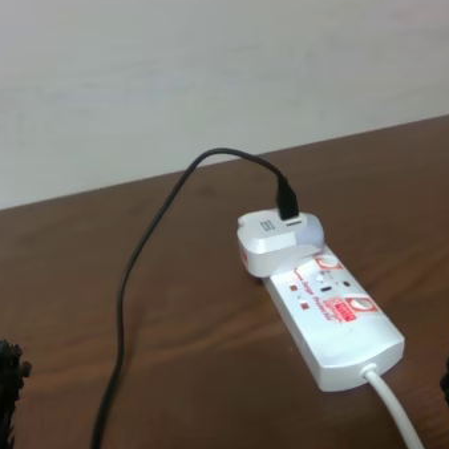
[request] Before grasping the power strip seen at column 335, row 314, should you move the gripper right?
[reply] yes
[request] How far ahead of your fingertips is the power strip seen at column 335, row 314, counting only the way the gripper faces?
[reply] 17.7 centimetres
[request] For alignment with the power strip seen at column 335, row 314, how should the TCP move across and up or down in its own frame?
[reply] 7.8 centimetres to the right, 11.5 centimetres down
